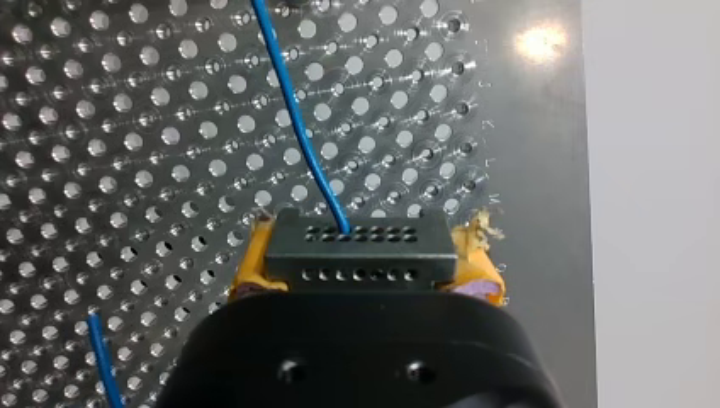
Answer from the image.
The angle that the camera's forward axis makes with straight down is 15°.
